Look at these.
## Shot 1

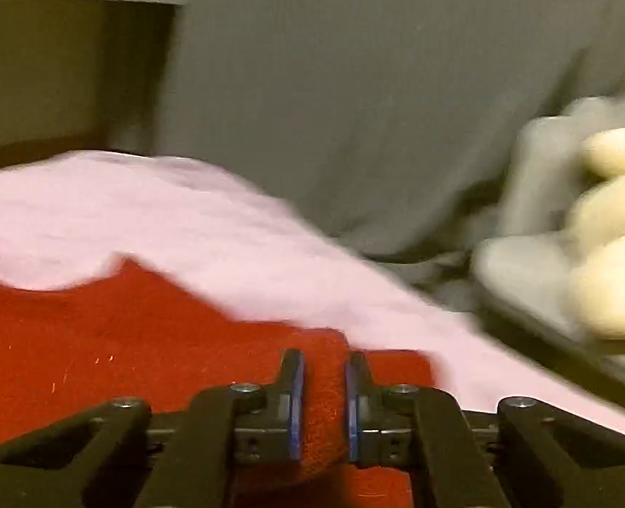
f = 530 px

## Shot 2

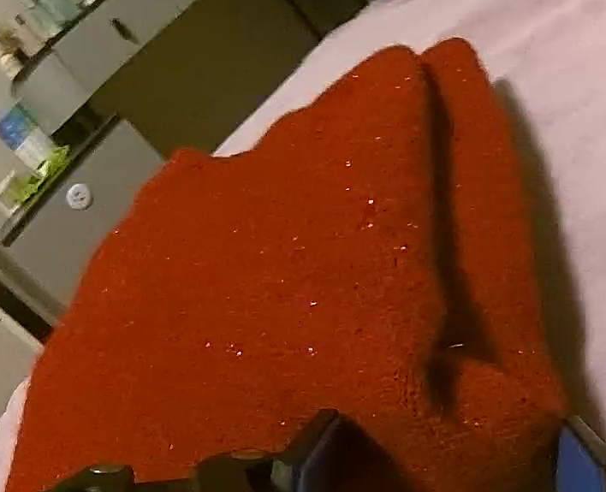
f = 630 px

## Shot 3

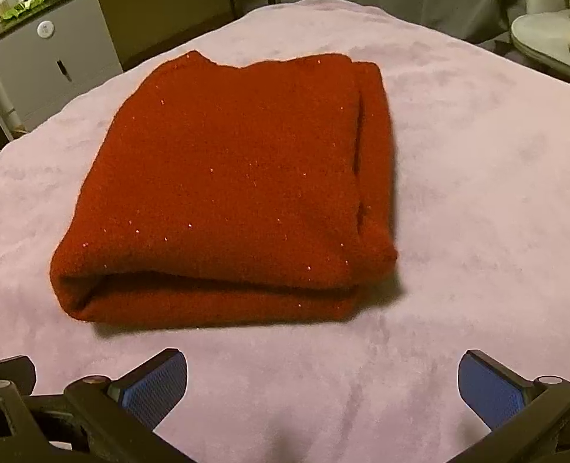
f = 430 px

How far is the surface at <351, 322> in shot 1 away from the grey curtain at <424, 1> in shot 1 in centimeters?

About 86.2 cm apart.

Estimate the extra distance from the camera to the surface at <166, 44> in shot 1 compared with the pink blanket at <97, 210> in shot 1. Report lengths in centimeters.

About 116.3 cm.

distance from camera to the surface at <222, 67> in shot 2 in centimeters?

About 193.5 cm.

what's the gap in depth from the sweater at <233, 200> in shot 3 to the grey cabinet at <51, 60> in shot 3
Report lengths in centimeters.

Roughly 96.1 cm.

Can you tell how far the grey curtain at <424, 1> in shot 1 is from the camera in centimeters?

98.3 cm.

